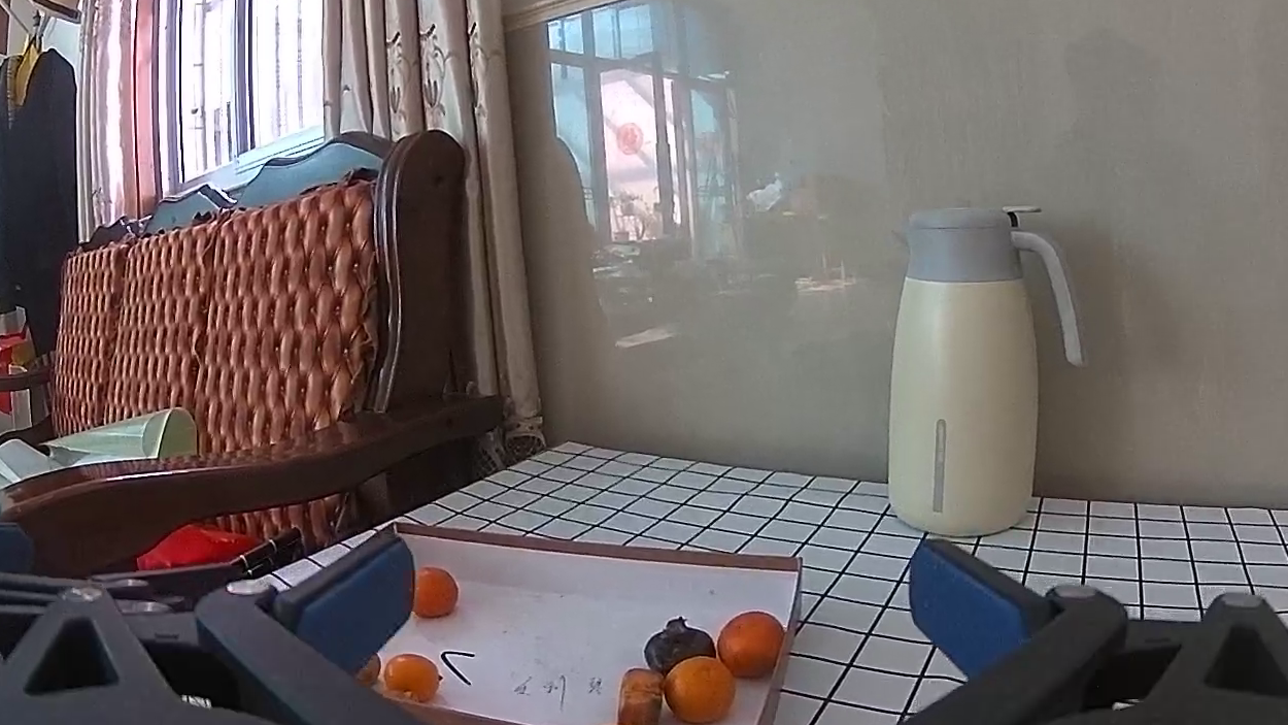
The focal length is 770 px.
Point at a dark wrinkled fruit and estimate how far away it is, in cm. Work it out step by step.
Position in the image: (680, 643)
Edges: (644, 655), (705, 633)
Size in the image = √((705 − 644)² + (655 − 633)²) = 65 px
True size ≈ 4.0 cm
Distance = focal length × true size ÷ size in the image = 770 × 4.0 ÷ 65 = 47.4 cm
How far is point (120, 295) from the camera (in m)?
1.39
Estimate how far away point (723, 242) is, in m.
0.83
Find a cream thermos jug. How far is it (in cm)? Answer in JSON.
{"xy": [967, 354], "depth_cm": 58.4}
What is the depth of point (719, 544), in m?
0.65
